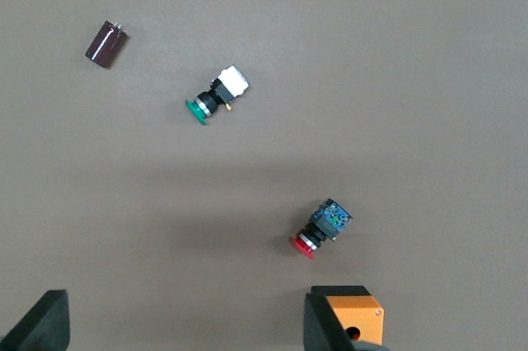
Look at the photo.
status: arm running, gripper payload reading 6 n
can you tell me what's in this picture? a plain greyish surface with a dark cylinder, a green-capped part and a red-capped part lying on it, plus an orange and black block and dark gripper fingers along the bottom edge.
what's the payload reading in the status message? 6 n
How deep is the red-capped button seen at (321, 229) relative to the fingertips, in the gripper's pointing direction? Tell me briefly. About 349 mm.
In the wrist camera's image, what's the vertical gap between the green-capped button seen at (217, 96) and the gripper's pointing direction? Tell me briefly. A correction of 94 mm up.
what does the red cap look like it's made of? probably plastic
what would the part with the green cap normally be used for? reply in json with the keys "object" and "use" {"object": "push button switch", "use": "pressed by hand to control a machine or circuit"}
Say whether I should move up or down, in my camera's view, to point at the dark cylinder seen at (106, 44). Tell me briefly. Looks like up.
